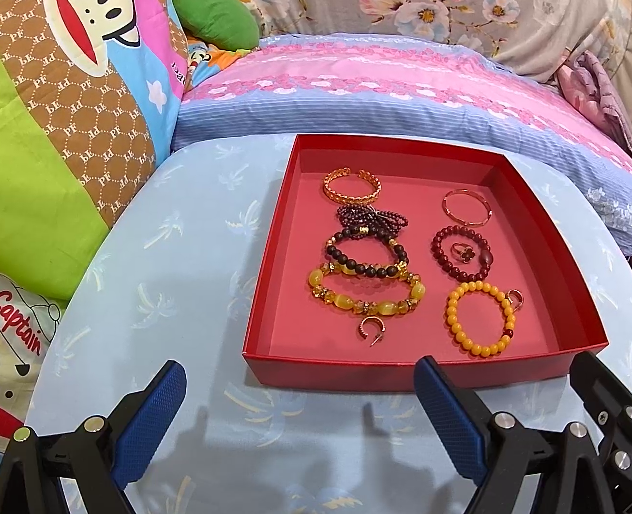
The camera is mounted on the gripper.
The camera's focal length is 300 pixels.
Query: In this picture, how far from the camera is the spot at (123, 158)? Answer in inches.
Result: 11.8 inches
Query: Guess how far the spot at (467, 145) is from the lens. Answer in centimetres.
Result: 39.3 centimetres
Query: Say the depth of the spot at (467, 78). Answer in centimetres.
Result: 62.1 centimetres
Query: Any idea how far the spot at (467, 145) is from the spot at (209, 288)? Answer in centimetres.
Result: 41.1 centimetres
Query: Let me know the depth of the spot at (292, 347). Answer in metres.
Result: 0.189 metres
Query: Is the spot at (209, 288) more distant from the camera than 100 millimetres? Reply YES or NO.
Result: YES
